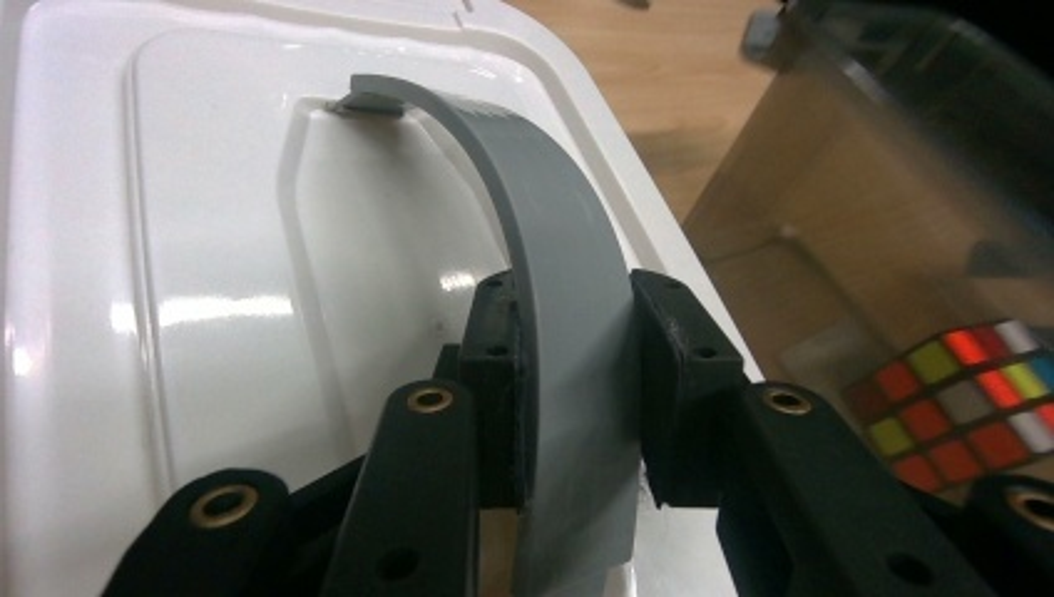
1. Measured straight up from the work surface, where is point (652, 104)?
approx. 0.0 inches
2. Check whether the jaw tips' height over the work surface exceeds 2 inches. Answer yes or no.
yes
